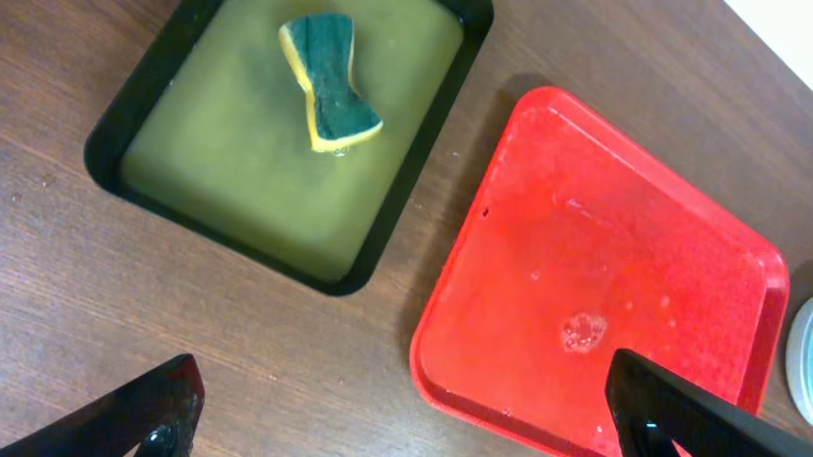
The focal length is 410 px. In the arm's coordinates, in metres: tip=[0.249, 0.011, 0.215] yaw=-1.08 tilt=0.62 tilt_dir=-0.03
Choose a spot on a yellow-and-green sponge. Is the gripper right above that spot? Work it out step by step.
Yellow-and-green sponge: pixel (318, 37)
Spot straight below the gripper: (303, 294)
Error right in the image ≈ 0.002 m
Error up in the image ≈ 0.184 m
Image right, in the arm's axes = (cos(yaw), sin(yaw)) = (cos(-1.08), sin(-1.08)) = (0.471, -0.882)
Image up, in the arm's axes = (-sin(yaw), cos(yaw)) = (0.882, 0.471)
Move = error right * image right + error up * image up = 0.002 * (0.471, -0.882) + 0.184 * (0.882, 0.471) = (0.163, 0.085) m
New position = tip + move = (0.249, 0.011) + (0.163, 0.085) = (0.412, 0.096) m
Distance to move = sqrt(0.163^2 + 0.085^2) = 0.184 m
Lined up (within 0.02 m)? 0.184 >= 0.02, so no
